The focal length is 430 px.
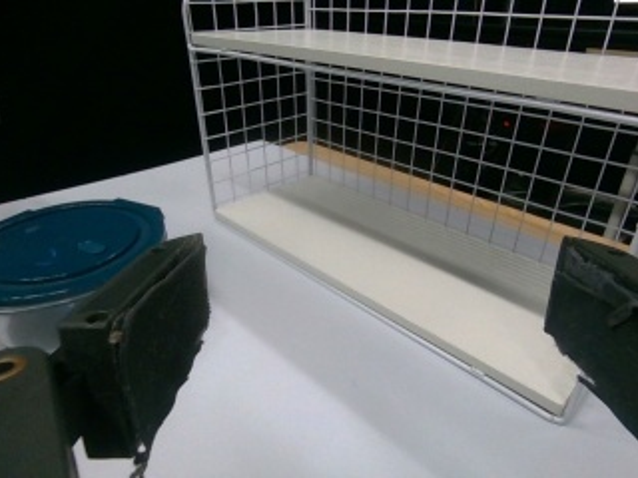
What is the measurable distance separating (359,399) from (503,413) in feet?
0.304

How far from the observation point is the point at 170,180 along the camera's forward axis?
0.617 meters

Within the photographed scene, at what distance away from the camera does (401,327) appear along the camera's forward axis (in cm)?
34.1

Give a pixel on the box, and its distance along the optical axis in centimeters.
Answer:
(46, 251), 32.0 centimeters

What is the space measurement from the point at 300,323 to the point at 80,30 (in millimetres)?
793

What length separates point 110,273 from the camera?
0.299m

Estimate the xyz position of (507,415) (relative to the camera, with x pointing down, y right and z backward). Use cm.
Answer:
(11.3, 12.1, -27.2)

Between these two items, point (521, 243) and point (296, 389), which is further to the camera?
point (521, 243)

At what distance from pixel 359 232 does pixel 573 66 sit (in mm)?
245

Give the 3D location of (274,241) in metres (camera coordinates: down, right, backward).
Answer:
(0.003, -0.045, -0.439)

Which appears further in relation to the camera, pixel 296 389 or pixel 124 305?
pixel 296 389

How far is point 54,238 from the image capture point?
0.336 m

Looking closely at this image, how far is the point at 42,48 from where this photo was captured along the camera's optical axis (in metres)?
0.801

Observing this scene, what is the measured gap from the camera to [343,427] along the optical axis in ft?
0.880

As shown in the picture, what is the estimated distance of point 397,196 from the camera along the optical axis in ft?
1.779

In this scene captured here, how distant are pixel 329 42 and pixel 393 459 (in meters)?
0.319

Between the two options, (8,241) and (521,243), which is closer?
(8,241)

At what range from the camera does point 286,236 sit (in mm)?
449

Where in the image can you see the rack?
[471, 150]
